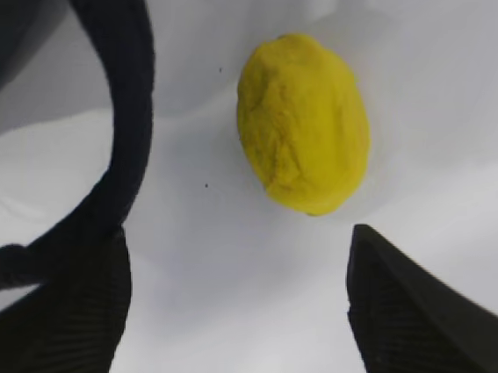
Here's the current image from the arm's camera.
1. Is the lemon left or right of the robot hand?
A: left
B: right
B
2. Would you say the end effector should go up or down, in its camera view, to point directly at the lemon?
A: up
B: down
A
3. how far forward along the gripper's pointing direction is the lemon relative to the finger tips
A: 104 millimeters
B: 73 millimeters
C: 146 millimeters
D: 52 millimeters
D
